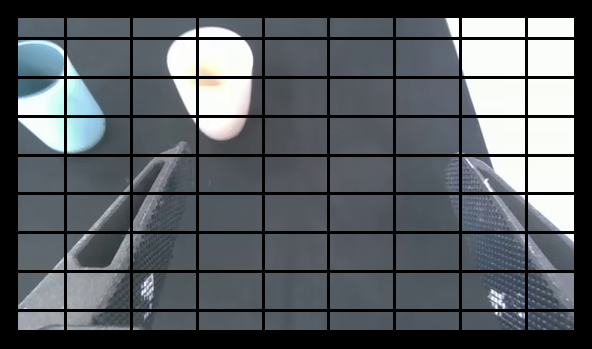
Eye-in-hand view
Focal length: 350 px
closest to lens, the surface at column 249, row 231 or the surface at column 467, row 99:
surface at column 249, row 231
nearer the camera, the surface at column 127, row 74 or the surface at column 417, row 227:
surface at column 417, row 227
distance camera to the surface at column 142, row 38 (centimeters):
46.6
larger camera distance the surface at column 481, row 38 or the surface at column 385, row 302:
surface at column 481, row 38
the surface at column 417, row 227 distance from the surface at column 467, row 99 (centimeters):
19.9
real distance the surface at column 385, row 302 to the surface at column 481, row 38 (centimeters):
40.5
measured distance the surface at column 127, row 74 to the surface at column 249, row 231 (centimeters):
26.0
